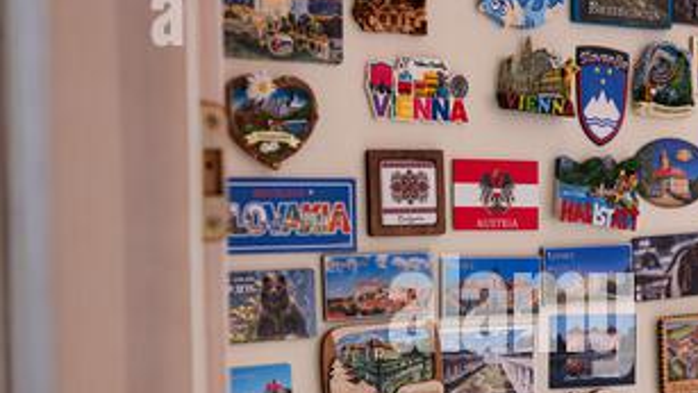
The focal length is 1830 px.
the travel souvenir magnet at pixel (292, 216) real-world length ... 0.08 m.
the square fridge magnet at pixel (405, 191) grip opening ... 0.06 m.
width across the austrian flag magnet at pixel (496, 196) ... 0.06 m.
